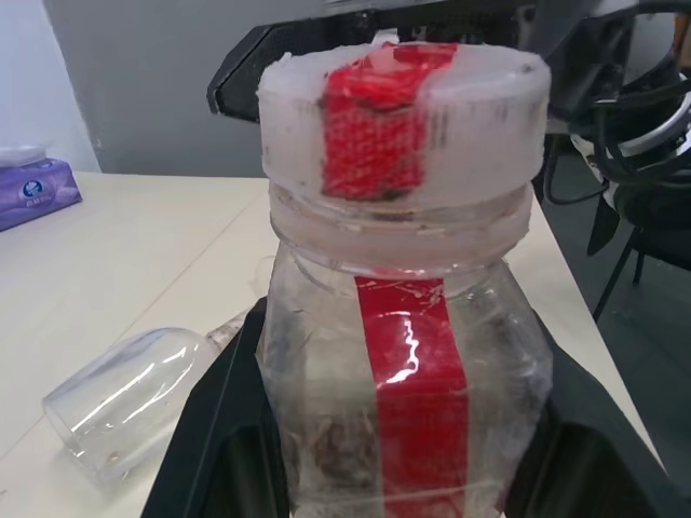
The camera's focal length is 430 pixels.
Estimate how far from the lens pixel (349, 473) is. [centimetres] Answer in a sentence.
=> Pixel (349, 473) has a depth from the camera of 6.2 centimetres.
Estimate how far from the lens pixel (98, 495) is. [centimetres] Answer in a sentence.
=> Pixel (98, 495) has a depth from the camera of 24.7 centimetres.
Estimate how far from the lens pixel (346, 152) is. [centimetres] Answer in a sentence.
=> Pixel (346, 152) has a depth from the camera of 6.1 centimetres.
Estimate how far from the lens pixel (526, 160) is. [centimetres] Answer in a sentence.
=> Pixel (526, 160) has a depth from the camera of 6.1 centimetres.
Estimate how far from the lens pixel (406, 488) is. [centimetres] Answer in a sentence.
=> Pixel (406, 488) has a depth from the camera of 6.1 centimetres.
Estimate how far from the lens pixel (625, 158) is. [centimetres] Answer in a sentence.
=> Pixel (625, 158) has a depth from the camera of 25.4 centimetres.
